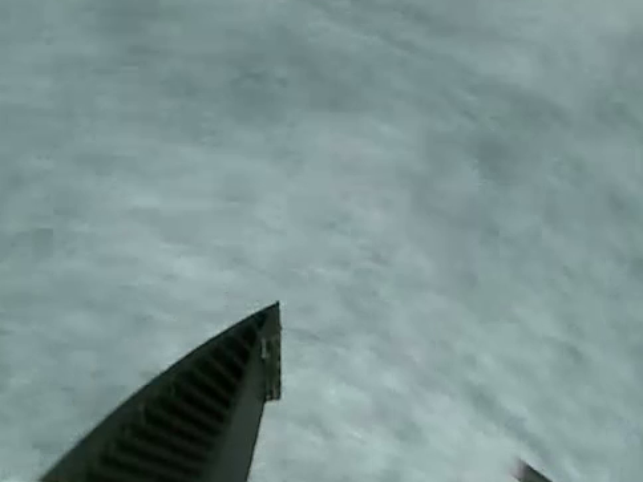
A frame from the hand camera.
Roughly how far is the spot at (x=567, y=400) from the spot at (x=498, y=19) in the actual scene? approx. 107 mm
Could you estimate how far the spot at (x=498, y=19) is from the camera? approx. 156 mm
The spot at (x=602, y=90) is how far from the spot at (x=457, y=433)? approx. 102 mm
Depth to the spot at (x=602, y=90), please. approx. 157 mm
